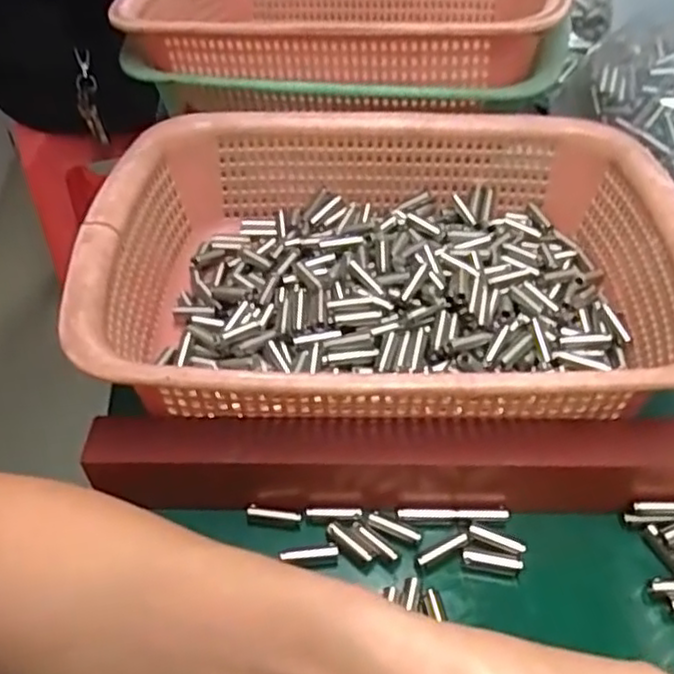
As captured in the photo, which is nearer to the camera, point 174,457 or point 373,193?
point 174,457

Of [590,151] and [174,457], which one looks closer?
[174,457]

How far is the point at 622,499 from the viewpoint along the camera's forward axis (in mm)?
312

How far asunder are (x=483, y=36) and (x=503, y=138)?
0.192 ft

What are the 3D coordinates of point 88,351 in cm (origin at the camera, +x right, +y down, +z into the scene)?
(-10.1, 0.6, 28.5)

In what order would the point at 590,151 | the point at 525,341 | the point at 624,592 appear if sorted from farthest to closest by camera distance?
the point at 590,151
the point at 525,341
the point at 624,592

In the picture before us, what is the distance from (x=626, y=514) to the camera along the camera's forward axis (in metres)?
0.310

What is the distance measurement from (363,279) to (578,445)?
0.459ft

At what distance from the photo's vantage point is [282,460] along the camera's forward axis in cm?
29.7

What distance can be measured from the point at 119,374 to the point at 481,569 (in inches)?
6.73

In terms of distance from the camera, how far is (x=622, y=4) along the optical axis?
45.3 centimetres

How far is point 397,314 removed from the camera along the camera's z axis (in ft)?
1.197

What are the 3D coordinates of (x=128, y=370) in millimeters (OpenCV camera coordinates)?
(-83, 13, 279)

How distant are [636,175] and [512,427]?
0.568ft

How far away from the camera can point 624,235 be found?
0.392 m

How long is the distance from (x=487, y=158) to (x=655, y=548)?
0.249 m

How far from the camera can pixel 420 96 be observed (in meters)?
0.434

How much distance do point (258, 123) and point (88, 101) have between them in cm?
75.3

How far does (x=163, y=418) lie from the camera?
0.315 m

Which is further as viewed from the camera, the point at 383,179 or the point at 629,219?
the point at 383,179

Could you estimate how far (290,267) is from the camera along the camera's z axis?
39.9 cm

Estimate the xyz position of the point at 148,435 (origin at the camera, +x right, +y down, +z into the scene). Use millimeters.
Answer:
(-83, 43, 308)

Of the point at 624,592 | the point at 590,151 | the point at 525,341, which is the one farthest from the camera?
the point at 590,151
